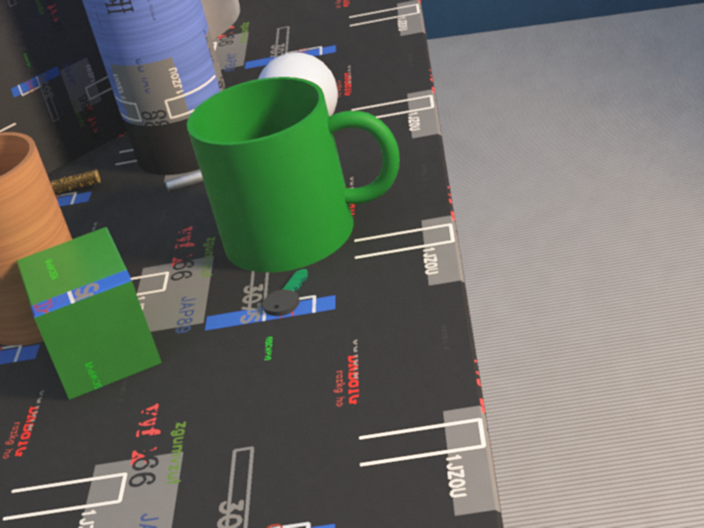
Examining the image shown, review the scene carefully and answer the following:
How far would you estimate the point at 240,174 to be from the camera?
26.41 inches

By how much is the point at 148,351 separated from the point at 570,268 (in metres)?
1.64

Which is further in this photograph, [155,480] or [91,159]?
[91,159]

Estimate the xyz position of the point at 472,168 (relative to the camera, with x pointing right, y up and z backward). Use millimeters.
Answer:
(261, 207, -2575)

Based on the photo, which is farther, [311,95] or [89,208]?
[89,208]

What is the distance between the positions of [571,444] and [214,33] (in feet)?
3.40

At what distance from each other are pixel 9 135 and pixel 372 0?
0.44 m

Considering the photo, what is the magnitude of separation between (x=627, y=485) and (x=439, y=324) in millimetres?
1195

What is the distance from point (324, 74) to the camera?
2.689 ft

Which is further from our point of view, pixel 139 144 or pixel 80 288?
pixel 139 144

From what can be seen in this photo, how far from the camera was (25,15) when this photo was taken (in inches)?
32.46

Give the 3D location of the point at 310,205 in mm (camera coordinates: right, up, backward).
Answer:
(-24, 34, -689)

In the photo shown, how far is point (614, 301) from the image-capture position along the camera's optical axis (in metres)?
2.10

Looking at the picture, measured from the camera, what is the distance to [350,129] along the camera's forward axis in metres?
0.84

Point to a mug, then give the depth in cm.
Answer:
[282,173], 67.1 cm

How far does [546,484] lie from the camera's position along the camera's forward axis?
176.9cm

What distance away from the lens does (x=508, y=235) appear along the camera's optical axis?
233.4 cm

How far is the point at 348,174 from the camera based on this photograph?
78.8 cm
